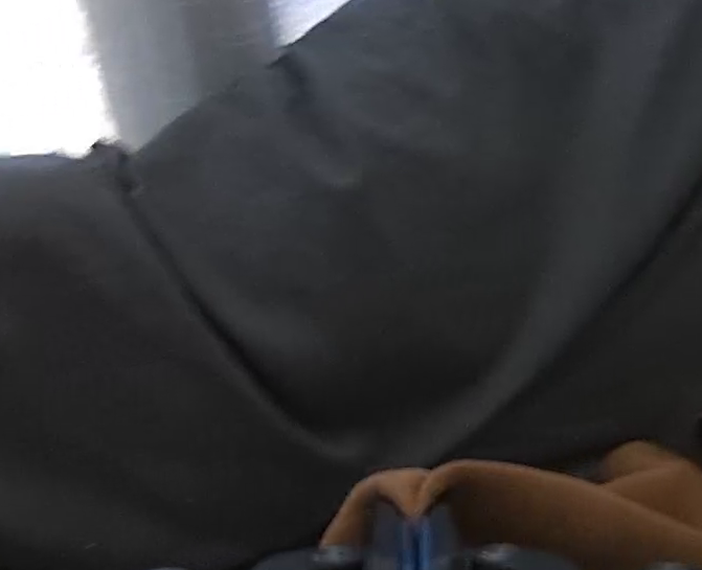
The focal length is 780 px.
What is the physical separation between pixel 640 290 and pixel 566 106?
0.412 feet

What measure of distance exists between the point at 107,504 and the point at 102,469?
0.059ft

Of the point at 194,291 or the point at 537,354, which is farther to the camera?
the point at 537,354

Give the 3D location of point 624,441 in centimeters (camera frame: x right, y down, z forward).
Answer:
(18.3, 10.5, 49.2)

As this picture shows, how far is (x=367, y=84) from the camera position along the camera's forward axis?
392 mm

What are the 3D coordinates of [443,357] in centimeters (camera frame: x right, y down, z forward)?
(4.8, 3.8, 40.5)

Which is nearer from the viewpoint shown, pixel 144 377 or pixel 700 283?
pixel 144 377

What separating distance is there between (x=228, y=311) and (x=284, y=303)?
0.086 feet

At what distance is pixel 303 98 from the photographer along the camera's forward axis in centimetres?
38.4

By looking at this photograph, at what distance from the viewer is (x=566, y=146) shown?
0.431 m

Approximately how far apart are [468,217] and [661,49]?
0.585ft

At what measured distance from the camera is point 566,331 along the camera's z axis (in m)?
0.432

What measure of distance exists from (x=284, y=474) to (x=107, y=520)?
89 millimetres

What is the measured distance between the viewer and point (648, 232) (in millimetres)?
442

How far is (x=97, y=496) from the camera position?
13.10 inches

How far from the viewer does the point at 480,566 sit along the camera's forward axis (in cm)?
10.8

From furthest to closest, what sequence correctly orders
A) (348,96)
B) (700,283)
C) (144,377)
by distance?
1. (700,283)
2. (348,96)
3. (144,377)

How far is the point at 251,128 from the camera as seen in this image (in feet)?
1.221

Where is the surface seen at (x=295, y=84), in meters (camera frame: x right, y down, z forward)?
(-0.029, -0.103, 0.390)

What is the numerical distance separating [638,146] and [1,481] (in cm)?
39.0

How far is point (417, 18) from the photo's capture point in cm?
41.3

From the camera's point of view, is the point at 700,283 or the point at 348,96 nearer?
the point at 348,96

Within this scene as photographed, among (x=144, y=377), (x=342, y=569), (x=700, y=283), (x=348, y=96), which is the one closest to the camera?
(x=342, y=569)
